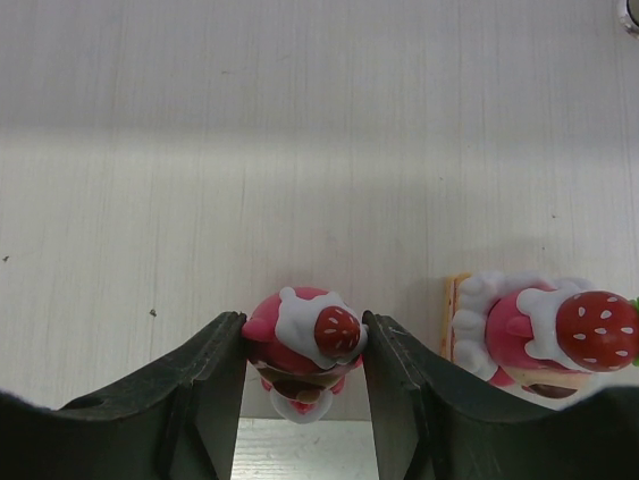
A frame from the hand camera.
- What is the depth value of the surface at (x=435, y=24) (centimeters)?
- 19.9 centimeters
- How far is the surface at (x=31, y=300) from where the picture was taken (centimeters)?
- 17.8 centimeters
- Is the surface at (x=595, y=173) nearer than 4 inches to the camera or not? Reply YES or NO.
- NO
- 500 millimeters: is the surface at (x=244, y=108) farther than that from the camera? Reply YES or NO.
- NO
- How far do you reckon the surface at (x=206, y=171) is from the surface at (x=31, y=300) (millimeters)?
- 89 millimeters
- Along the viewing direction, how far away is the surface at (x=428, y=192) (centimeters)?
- 18.7 centimeters
